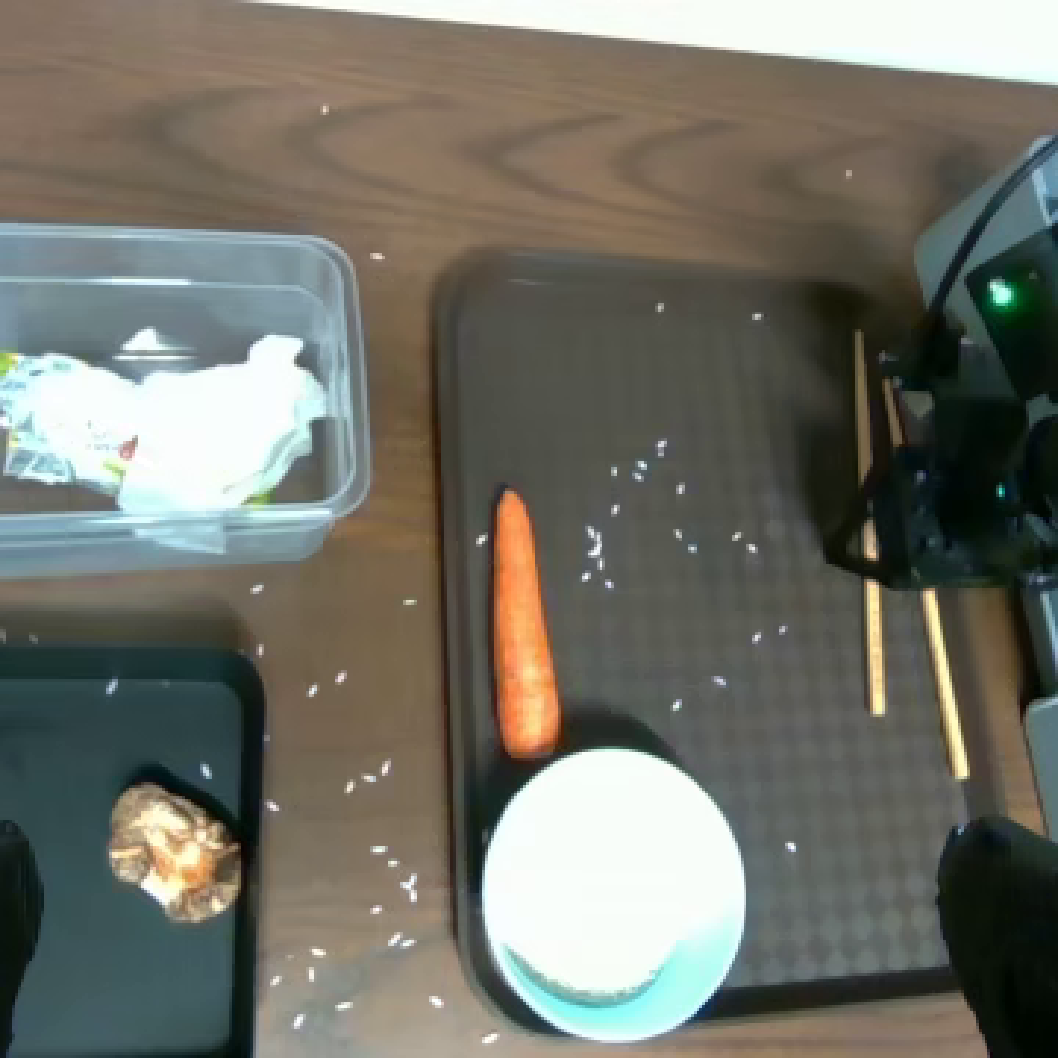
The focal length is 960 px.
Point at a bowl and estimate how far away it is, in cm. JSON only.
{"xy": [615, 897], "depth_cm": 44.6}
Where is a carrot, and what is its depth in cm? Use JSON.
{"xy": [524, 656], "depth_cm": 46.1}
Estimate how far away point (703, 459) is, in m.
0.545
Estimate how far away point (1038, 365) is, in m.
0.378
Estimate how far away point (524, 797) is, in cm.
41.9
